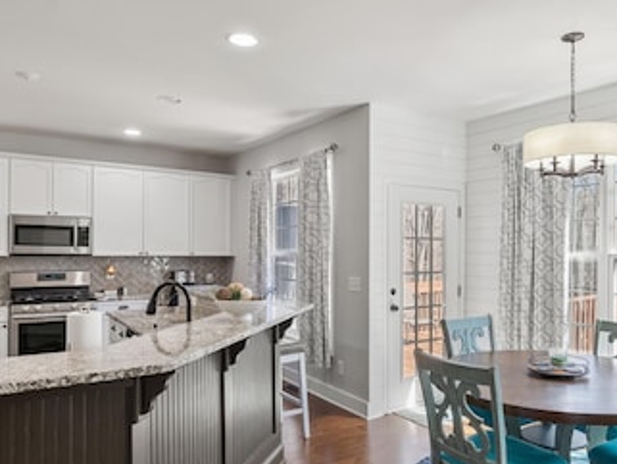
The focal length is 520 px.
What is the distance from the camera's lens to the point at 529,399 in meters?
2.28

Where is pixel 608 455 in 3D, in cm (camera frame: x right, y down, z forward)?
(143, 106, 232)

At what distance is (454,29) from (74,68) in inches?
102

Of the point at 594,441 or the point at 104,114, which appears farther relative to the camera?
the point at 104,114

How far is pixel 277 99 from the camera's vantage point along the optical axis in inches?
174

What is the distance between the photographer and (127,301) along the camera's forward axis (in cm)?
617

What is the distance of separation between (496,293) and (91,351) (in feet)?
11.6

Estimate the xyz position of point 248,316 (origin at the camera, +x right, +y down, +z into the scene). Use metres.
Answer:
(-0.34, 0.51, 3.18)

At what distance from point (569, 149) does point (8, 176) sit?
5.36 meters

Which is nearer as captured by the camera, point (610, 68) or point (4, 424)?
point (4, 424)

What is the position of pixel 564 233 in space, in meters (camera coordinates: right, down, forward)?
(2.02, 0.02, 3.90)

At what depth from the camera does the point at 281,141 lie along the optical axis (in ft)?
19.1

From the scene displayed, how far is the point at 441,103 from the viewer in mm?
4373

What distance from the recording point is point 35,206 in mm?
5824

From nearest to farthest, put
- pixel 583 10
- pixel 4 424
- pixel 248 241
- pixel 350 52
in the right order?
1. pixel 4 424
2. pixel 583 10
3. pixel 350 52
4. pixel 248 241

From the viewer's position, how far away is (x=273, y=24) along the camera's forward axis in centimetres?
299

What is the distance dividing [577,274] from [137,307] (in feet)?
14.9

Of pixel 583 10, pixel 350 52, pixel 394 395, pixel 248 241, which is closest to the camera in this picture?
pixel 583 10

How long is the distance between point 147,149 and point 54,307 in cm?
211

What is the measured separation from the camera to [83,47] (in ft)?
11.3

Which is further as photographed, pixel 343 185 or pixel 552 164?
pixel 343 185

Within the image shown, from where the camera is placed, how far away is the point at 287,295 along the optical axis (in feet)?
19.0

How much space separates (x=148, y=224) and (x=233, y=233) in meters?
1.05
